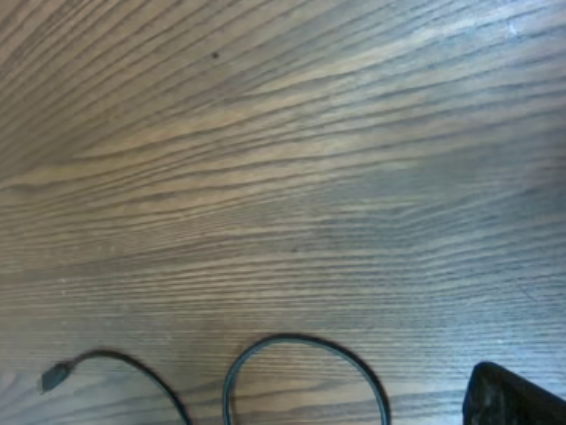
Input: For this image, determine the depth of point (521, 417).
Options: 131 millimeters | 201 millimeters | 85 millimeters
Output: 85 millimeters
Input: Estimate the true distance between point (535, 394) and point (521, 417). (in mm)
Output: 5 millimeters.
Input: So how far away from us is point (54, 91) in this picture?
Options: 314 millimeters | 532 millimeters
Output: 314 millimeters
Input: How far does the camera sit from point (314, 206)?
Options: 176 millimeters | 262 millimeters
Output: 262 millimeters
Input: Does point (168, 99) appear deeper in the image than point (554, 247)?
Options: Yes | No
Output: Yes
Input: Looking at this photo, what's the depth of point (444, 160)?
Options: 229 millimeters | 479 millimeters
Output: 229 millimeters
Input: how far point (54, 91) from point (314, 206)
Options: 64 millimeters | 38 millimeters | 188 millimeters | 110 millimeters
Output: 188 millimeters
Input: What is the depth value of point (535, 394)?
Options: 84 millimeters | 30 millimeters | 18 millimeters | 50 millimeters
Output: 84 millimeters
